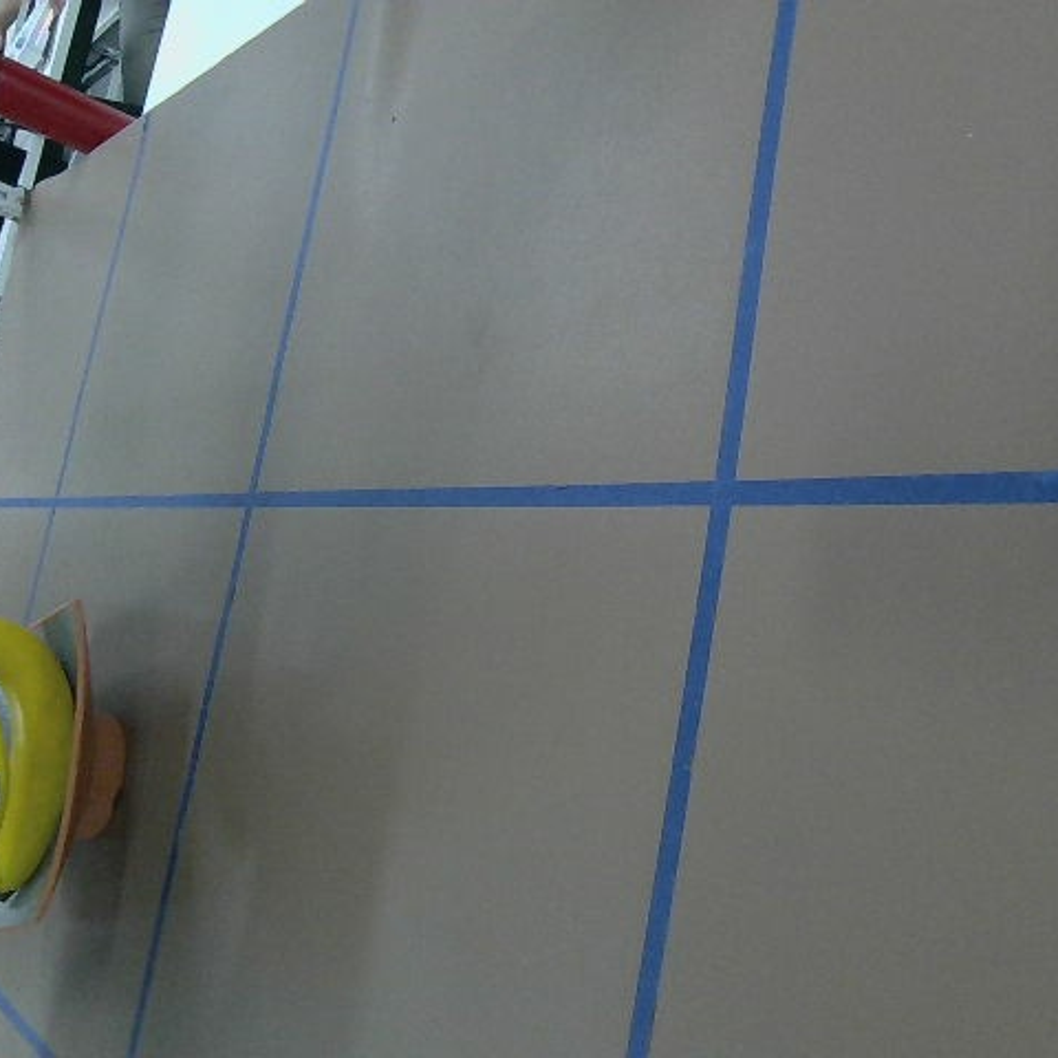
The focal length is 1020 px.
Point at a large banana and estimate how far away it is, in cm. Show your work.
Position in the image: (25, 666)
Opposite edges: (7, 621), (40, 861)
Apparent size = sqrt((40 - 7)^2 + (861 - 621)^2) = 242 px
Real size: about 17.0 cm
Depth = focal length * real size / apparent size = 1020 * 17.0 / 242 = 71.7 cm
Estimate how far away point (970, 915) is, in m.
0.29
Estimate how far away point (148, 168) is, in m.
0.96
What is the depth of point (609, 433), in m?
0.45
